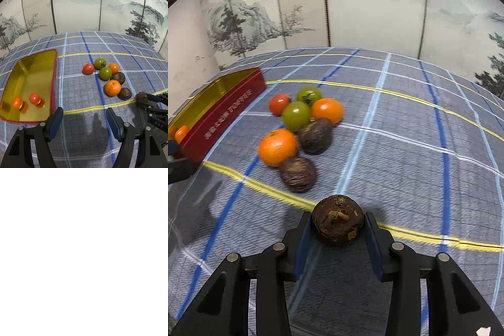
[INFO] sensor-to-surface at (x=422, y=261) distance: 6.3 centimeters
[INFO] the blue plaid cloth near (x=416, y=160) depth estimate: 15.6 centimeters
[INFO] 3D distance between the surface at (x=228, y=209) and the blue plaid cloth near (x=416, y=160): 20.7 centimeters
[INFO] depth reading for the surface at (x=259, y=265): 5.7 centimeters
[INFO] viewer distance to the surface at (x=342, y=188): 14.3 centimeters
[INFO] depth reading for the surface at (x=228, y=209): 13.3 centimeters
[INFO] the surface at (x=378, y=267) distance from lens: 6.6 centimeters
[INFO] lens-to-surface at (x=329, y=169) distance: 15.6 centimeters
